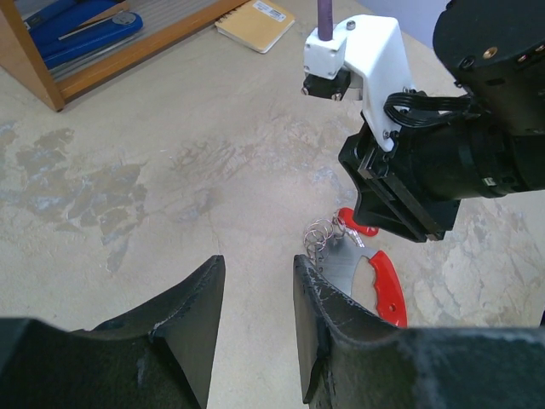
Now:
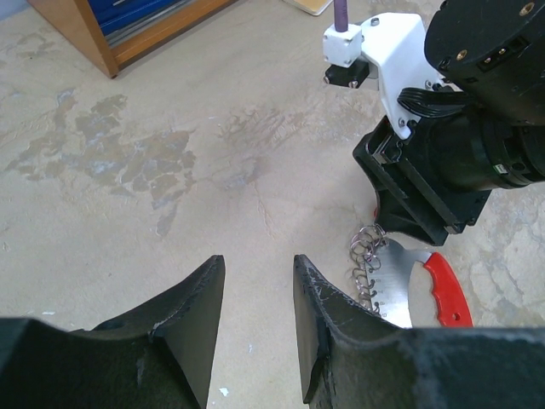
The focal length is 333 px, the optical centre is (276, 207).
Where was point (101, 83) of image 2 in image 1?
[46, 116]
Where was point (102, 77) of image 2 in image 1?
[47, 110]
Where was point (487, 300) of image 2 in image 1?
[430, 314]
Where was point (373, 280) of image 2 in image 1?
hidden
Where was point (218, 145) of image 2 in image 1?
[170, 177]
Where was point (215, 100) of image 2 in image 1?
[166, 133]
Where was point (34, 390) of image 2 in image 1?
on the gripper
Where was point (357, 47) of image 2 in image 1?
moved
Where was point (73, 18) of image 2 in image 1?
[14, 52]
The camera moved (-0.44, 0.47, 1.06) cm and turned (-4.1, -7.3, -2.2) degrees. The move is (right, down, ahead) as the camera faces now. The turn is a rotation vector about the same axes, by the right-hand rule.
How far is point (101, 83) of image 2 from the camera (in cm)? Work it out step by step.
In image 1: (46, 116)
Lens distortion: small
Corrected for the turn = (46, 116) rotated by (4.1, 7.3, 2.2) degrees = (103, 90)
Shift in y = 90 - 83 = 7 px, too small to triangulate
Estimated depth ≈ 36.3 cm
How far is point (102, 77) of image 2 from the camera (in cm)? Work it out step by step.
In image 1: (47, 110)
Lens distortion: small
Corrected for the turn = (47, 110) rotated by (4.1, 7.3, 2.2) degrees = (104, 84)
Shift in y = 84 - 77 = 7 px, too small to triangulate
Estimated depth ≈ 36.6 cm
